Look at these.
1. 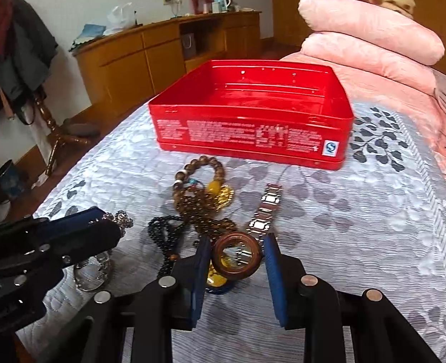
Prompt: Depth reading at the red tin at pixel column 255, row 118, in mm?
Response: 218

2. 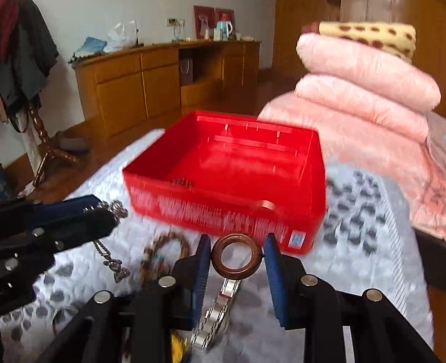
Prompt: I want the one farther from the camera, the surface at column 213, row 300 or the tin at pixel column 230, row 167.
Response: tin at pixel column 230, row 167

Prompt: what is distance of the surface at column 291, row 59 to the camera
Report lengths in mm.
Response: 3365

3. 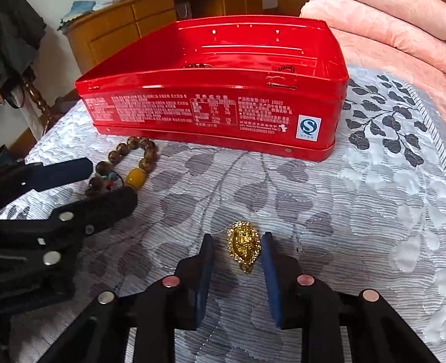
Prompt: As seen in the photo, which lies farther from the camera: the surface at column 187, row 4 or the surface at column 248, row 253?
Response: surface at column 187, row 4

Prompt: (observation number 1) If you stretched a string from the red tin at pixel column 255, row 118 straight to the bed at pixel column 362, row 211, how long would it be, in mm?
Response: 145

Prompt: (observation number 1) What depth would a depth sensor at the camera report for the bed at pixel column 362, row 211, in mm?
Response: 184

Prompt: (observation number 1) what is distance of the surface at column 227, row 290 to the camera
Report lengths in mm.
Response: 150

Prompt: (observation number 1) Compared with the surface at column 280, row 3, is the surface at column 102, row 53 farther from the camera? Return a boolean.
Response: False

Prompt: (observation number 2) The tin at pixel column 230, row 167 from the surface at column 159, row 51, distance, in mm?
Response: 1556

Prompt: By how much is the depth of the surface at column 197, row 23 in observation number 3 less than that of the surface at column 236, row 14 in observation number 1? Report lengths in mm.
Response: 1623

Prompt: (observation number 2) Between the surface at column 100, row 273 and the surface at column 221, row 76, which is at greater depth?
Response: surface at column 221, row 76

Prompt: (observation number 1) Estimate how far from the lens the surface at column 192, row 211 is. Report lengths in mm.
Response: 194

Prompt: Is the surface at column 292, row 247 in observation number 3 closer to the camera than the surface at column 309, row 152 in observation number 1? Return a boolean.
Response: True

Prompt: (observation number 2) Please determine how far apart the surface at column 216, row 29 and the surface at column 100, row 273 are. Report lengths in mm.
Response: 2430

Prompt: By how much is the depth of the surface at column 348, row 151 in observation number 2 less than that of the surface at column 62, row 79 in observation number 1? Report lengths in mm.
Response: 647

